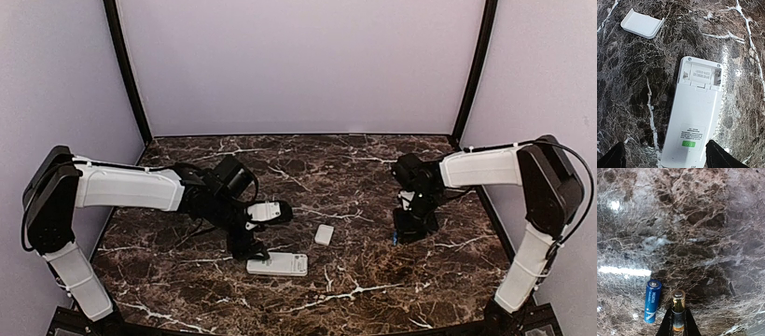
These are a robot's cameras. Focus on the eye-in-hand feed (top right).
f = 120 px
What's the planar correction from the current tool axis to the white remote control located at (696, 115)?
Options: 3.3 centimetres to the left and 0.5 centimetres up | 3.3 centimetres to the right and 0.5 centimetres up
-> 3.3 centimetres to the right and 0.5 centimetres up
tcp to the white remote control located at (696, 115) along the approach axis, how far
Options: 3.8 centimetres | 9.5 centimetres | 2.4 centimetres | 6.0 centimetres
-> 3.8 centimetres
